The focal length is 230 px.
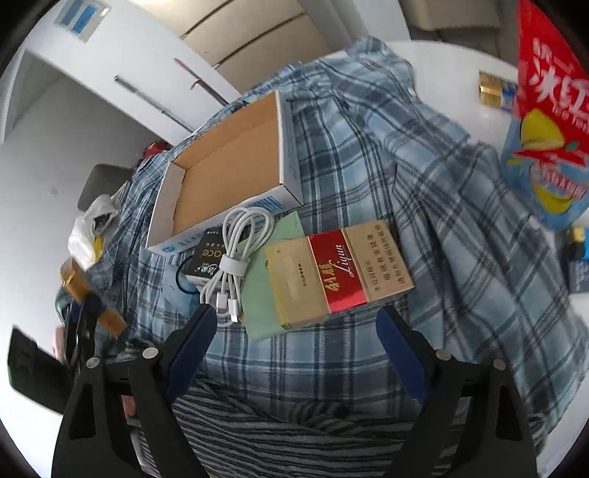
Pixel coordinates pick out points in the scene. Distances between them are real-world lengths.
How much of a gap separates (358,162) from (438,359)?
0.188 meters

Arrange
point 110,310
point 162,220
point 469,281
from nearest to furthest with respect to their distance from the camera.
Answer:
point 469,281 → point 110,310 → point 162,220

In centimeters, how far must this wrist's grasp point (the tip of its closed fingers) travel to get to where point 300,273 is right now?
2.8

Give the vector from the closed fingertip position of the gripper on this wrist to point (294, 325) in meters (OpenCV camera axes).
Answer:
(-0.001, 0.017, 0.017)

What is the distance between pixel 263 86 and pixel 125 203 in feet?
1.430

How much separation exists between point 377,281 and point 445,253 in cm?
4.9

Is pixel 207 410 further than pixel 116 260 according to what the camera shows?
No

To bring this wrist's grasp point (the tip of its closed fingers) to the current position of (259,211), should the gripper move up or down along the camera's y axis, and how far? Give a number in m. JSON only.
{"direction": "up", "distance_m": 0.065}

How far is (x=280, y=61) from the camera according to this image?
0.831 meters

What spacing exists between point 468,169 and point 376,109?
9.8cm

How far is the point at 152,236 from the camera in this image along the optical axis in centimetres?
30.1

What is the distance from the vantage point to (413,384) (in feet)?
0.208

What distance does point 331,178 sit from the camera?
21.8 centimetres

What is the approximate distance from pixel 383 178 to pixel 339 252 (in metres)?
0.088

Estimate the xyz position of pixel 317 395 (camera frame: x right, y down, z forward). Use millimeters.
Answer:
(19, 122, 154)

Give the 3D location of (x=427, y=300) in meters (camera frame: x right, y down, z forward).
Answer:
(0.085, 0.035, 0.123)

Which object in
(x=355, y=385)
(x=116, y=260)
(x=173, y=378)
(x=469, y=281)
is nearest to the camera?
(x=173, y=378)

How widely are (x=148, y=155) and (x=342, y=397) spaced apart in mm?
3336

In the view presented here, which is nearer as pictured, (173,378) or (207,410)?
(173,378)

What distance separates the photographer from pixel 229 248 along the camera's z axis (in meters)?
0.184

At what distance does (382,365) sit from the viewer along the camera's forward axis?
0.461 feet

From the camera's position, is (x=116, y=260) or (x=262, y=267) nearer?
(x=262, y=267)

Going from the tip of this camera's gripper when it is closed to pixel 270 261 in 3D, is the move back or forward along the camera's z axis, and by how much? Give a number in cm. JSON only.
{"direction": "forward", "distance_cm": 3.4}

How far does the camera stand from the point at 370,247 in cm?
14.8

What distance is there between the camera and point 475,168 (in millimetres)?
134

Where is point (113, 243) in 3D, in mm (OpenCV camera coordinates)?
(-425, -4, 410)

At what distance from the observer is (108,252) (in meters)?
0.403
